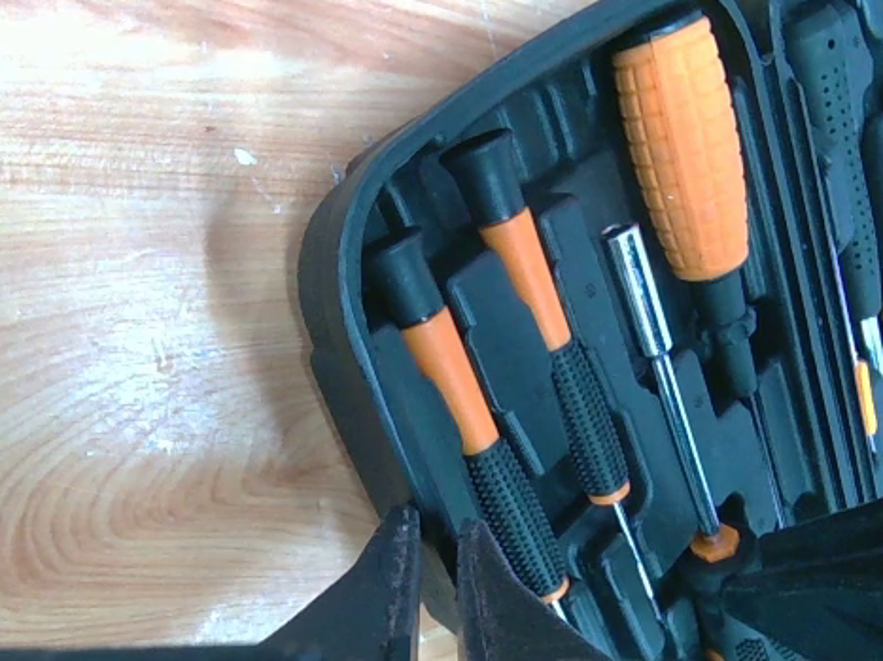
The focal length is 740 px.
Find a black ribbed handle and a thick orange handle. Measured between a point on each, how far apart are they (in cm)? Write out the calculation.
Black ribbed handle: pixel (513, 510), depth ≈ 16.4 cm
Thick orange handle: pixel (681, 131), depth ≈ 17.4 cm
Offset across the image ≈ 9.8 cm
Depth offset = 17.4 - 16.4 = 1.0 cm
Total distance = √(offset across the image² + depth offset²) = √(9.8² + 1.0²) = 9.9 cm
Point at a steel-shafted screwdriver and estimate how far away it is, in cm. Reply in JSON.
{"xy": [483, 170], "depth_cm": 14.8}
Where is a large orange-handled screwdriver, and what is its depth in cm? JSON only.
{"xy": [399, 272], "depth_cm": 13.9}
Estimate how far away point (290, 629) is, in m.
0.09
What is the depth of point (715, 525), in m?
0.21
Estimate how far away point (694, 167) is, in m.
0.18
